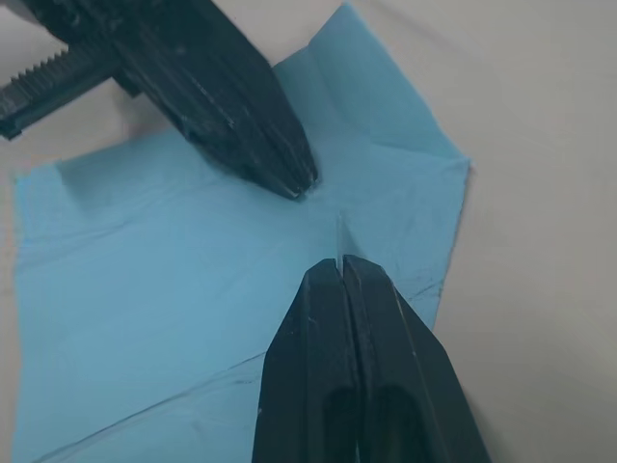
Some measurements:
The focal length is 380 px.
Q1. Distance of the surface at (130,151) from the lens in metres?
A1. Looks like 0.142m.

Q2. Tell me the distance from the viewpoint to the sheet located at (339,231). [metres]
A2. Its depth is about 0.113m.

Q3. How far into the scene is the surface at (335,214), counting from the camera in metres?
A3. Roughly 0.116m from the viewpoint.

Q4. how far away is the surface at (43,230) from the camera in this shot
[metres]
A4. That's 0.128m.

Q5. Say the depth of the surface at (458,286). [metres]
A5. That's 0.106m.

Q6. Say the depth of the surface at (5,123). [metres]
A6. It's 0.109m away.

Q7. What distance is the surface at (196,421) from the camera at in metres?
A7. Approximately 0.088m.

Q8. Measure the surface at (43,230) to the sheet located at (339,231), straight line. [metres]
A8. The distance is about 0.101m.

